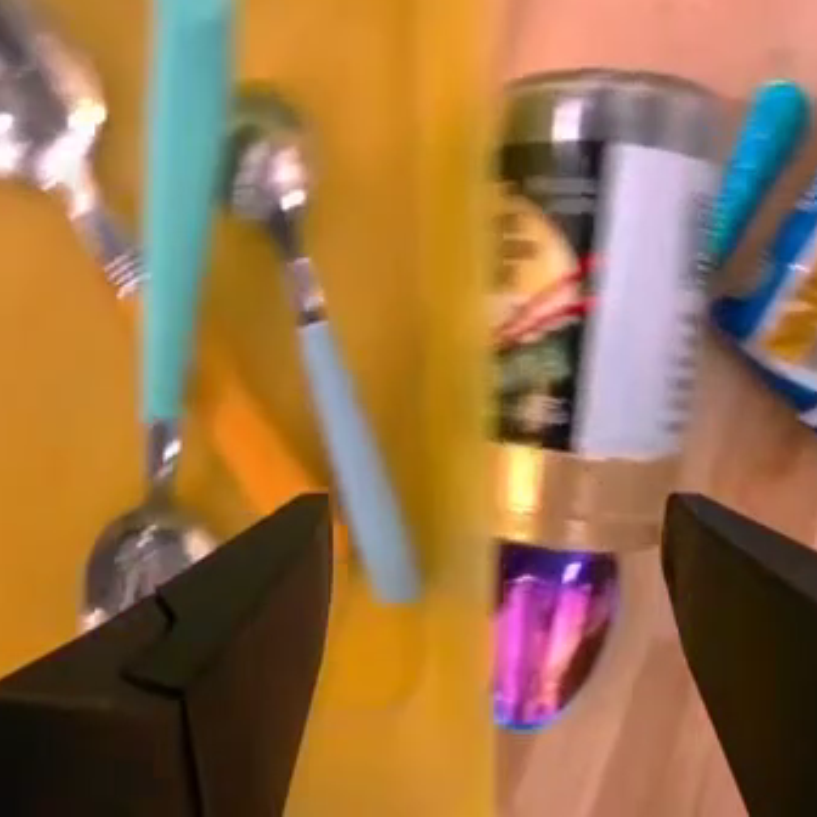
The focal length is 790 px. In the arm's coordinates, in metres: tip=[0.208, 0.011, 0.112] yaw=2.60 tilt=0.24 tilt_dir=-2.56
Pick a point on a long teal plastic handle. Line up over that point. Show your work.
Long teal plastic handle: pixel (190, 1)
Where the gripper would land: (423, 396)
Gap right in the picture ~ -0.057 m
Gap up in the picture ~ 0.100 m
Picture right, in the arm's axes = (cos(yaw), sin(yaw)) = (cos(2.60), sin(2.60)) = (-0.857, 0.516)
Picture up, in the arm's axes = (-sin(yaw), cos(yaw)) = (-0.516, -0.857)
Move = gap right * picture right + gap up * picture up = -0.057 * (-0.857, 0.516) + 0.100 * (-0.516, -0.857) = (-0.003, -0.115) m
Target = tip + move = (0.208, 0.011) + (-0.003, -0.115) = (0.205, -0.104) m
Length of the move = sqrt((-0.003)**2 + (-0.115)**2) = 0.115 m
Lined up to begin with (within 0.02 m)? 0.115 >= 0.02, so no
